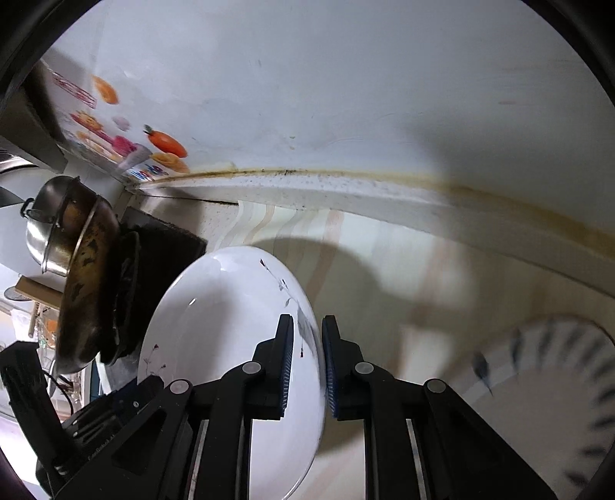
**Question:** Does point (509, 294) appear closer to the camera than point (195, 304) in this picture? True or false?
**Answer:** true

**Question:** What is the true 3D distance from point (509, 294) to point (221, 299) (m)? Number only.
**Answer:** 0.21

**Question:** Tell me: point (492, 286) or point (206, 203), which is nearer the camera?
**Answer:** point (492, 286)

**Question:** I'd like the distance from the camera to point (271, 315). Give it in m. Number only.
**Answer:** 0.16

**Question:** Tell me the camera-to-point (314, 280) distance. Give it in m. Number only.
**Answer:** 0.18

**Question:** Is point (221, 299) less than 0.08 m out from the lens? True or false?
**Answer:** false

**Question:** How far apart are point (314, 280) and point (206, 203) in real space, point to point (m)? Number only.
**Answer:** 0.23

